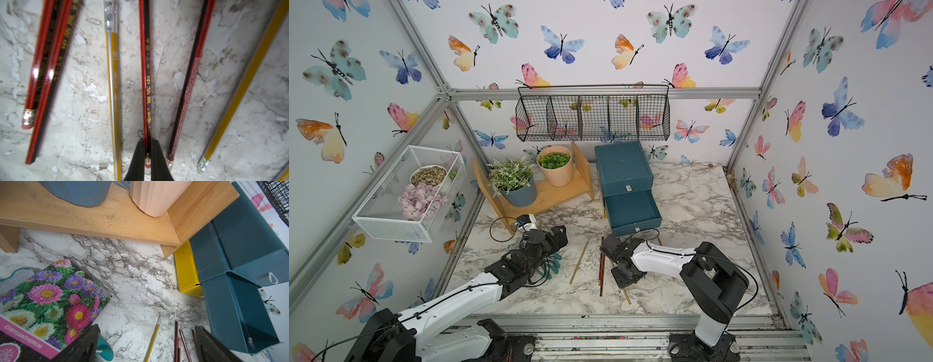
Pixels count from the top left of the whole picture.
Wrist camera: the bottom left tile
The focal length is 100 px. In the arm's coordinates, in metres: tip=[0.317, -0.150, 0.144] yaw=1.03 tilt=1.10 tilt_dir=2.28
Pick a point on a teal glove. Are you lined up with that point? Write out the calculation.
Teal glove: pixel (105, 350)
Spot straight below the gripper: (110, 334)
Offset right in the picture ≈ -0.008 m
Offset up in the picture ≈ -0.021 m
Picture right, in the arm's axes = (cos(yaw), sin(yaw)) = (cos(1.03), sin(1.03)) = (0.515, 0.857)
Picture up, in the arm's axes = (-sin(yaw), cos(yaw)) = (-0.857, 0.515)
Move = offset right * picture right + offset up * picture up = -0.008 * (0.515, 0.857) + (-0.021) * (-0.857, 0.515) = (0.014, -0.018) m
Goal = tip + move = (0.317, -0.150) + (0.014, -0.018) = (0.331, -0.168) m
Distance to move = sqrt(0.014^2 + (-0.018)^2) = 0.023 m
Lined up (within 0.02 m)? 0.023 >= 0.02, so no
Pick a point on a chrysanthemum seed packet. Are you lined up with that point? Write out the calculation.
Chrysanthemum seed packet: pixel (47, 300)
Spot straight below the gripper: (110, 334)
Offset right in the picture ≈ -0.104 m
Offset up in the picture ≈ 0.039 m
Picture right, in the arm's axes = (cos(yaw), sin(yaw)) = (cos(1.03), sin(1.03)) = (0.515, 0.857)
Picture up, in the arm's axes = (-sin(yaw), cos(yaw)) = (-0.857, 0.515)
Move = offset right * picture right + offset up * picture up = -0.104 * (0.515, 0.857) + 0.039 * (-0.857, 0.515) = (-0.087, -0.069) m
Goal = tip + move = (0.317, -0.150) + (-0.087, -0.069) = (0.230, -0.219) m
Distance to move = sqrt((-0.087)^2 + (-0.069)^2) = 0.111 m
Lined up (within 0.02 m)? 0.111 >= 0.02, so no
